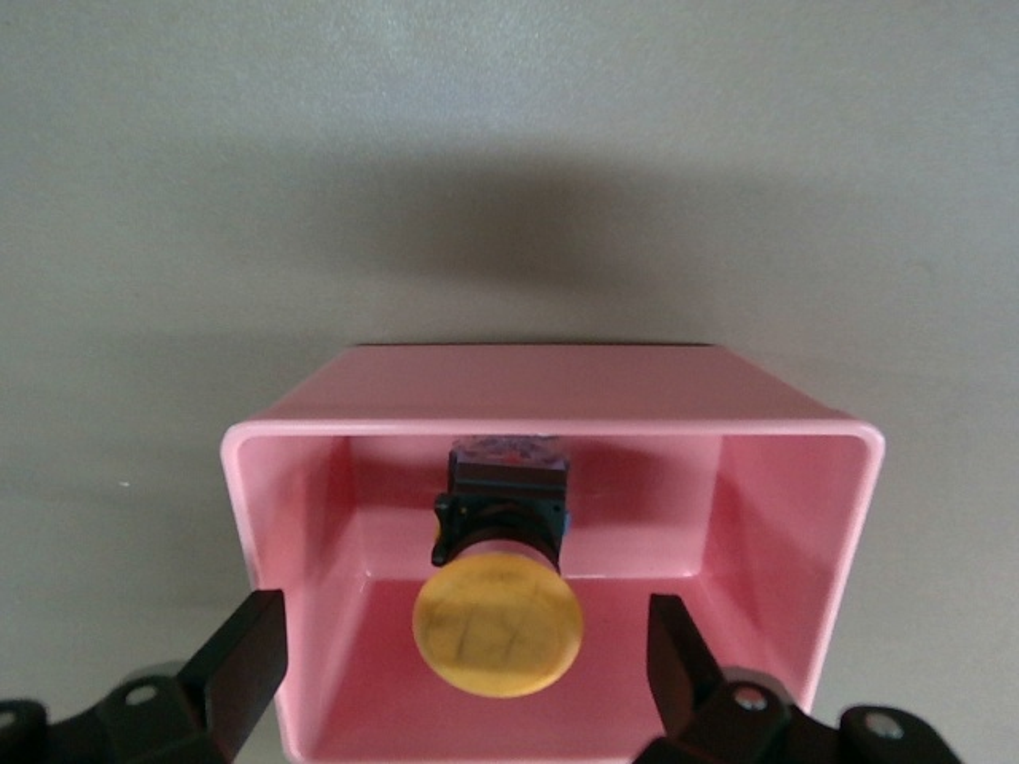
* **the yellow button physical width (cm):** 3.7
* **depth of the yellow button (cm):** 13.2
